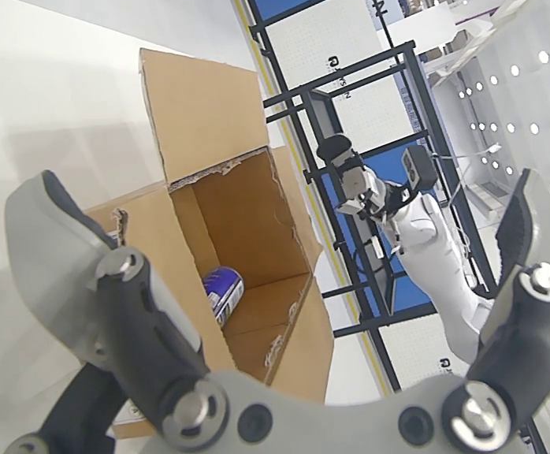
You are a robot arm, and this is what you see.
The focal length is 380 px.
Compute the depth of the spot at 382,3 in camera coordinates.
288.2 cm
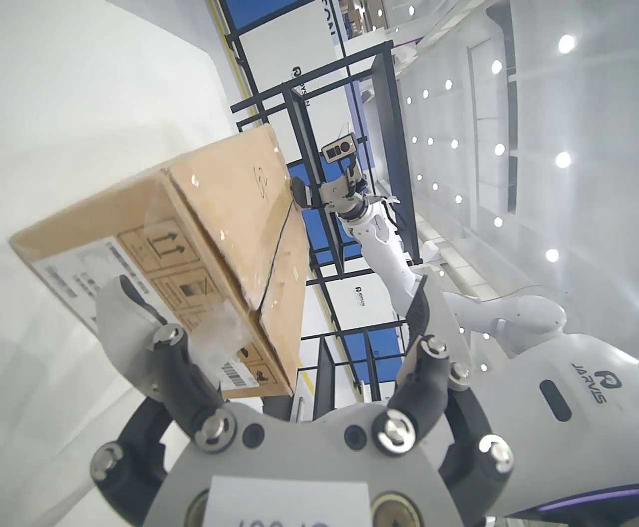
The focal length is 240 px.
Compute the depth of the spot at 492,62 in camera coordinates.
360.5 cm
